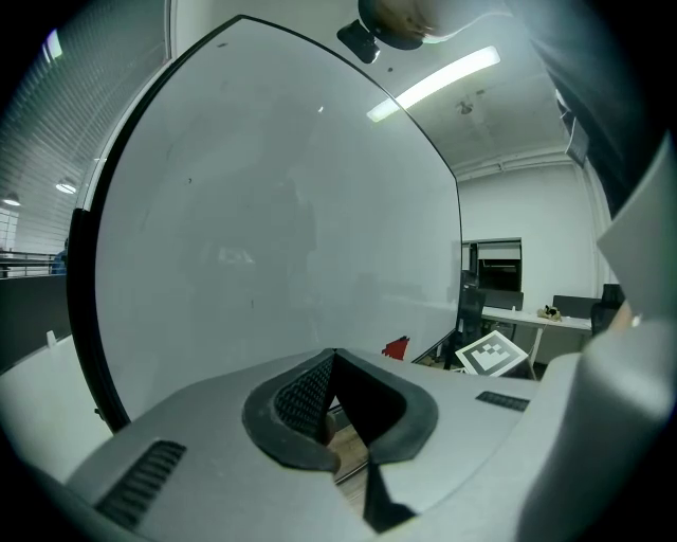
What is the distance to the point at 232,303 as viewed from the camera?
15.4cm

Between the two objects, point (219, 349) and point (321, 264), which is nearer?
point (219, 349)

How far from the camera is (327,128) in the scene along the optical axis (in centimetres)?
21.7

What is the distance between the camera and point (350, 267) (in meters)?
0.25

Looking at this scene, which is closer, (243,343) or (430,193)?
(243,343)

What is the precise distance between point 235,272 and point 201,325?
0.07 metres

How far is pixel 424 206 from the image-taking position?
16.49 inches

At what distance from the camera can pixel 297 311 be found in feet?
0.66

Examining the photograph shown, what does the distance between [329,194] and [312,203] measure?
35mm

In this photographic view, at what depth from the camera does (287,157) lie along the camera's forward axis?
0.601ft

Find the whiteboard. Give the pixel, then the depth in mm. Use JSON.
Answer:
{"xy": [266, 234], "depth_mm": 175}

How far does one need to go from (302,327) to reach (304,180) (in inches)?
7.92

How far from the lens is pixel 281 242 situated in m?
0.19

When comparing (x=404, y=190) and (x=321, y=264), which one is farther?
(x=404, y=190)

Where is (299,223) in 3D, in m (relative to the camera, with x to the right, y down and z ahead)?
(-0.049, -0.061, 0.200)

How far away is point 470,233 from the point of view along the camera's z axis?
6.742 ft

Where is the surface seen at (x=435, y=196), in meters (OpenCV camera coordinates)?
(0.339, -0.258, 0.474)

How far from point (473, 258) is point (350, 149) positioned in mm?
2684
